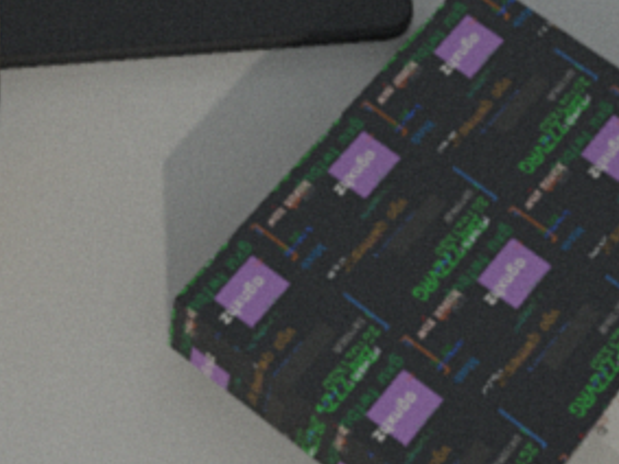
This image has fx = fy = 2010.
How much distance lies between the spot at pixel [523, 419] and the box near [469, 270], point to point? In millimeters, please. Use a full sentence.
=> In the real scene, the spot at pixel [523, 419] and the box near [469, 270] are separated by 50 mm, point to point.
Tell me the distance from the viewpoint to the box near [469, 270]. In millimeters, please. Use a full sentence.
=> The z-distance from the camera to the box near [469, 270] is 635 mm.
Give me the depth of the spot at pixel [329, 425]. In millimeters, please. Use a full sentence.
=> Relative to the camera, the spot at pixel [329, 425] sits at a depth of 613 mm.
